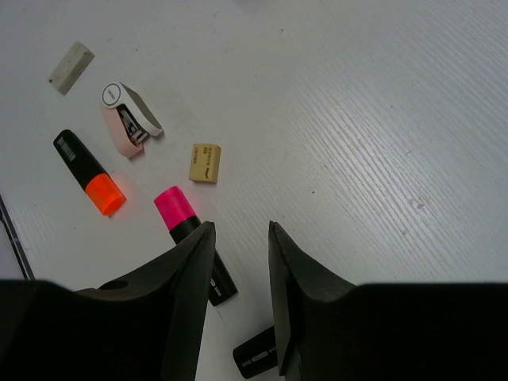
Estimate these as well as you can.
Question: left or right of the jaws: the grey-white eraser at [78, 57]
Answer: Left

Question: How close are the fingertips to the tan block at [205, 159], distance-wise?
Answer: 0.131 m

Question: Which direction and how far sideways to align the fingertips with the orange highlighter at [89, 172]?
Answer: Left 0.152 m

Question: How far in the gripper's pointing direction does the grey-white eraser at [78, 57] lie beyond the fingertips?
Answer: 0.235 m

